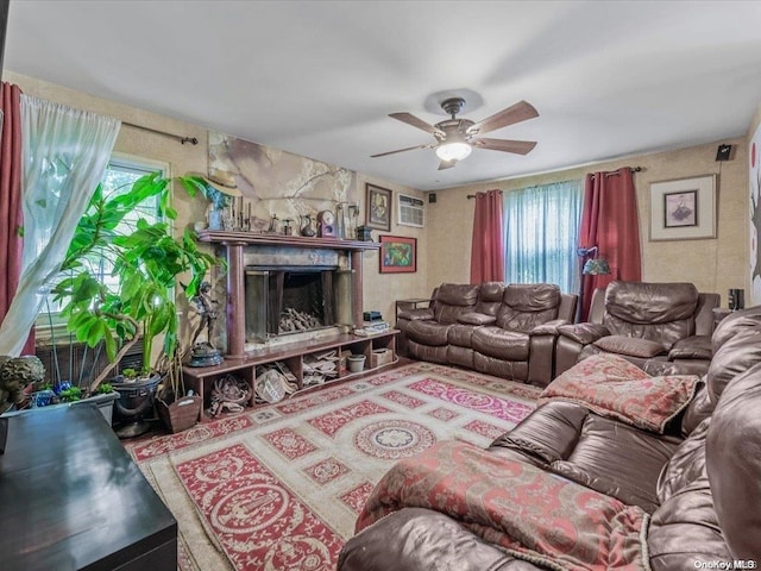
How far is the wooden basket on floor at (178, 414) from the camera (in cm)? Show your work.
Edge pixels: (157, 411), (201, 411)
Real size ≈ 32.3 cm
Size in pixels = 201 − 157 = 44 px
Focal length ≈ 360 px
Depth = focal length × real size / size in pixels = 360 × 32.3 / 44 = 264.3 cm
